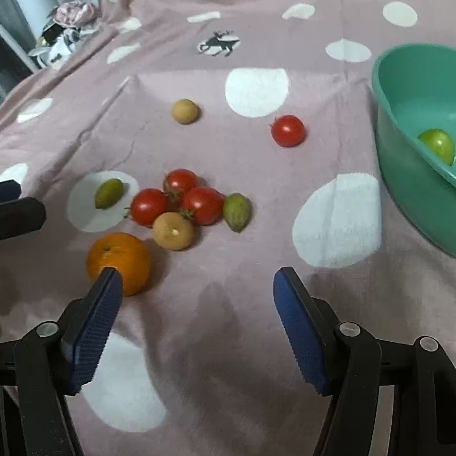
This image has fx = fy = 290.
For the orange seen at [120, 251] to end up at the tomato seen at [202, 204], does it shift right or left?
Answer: Right
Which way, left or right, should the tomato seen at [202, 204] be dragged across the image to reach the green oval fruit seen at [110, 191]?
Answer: Left
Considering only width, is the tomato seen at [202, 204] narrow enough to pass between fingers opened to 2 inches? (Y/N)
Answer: Y
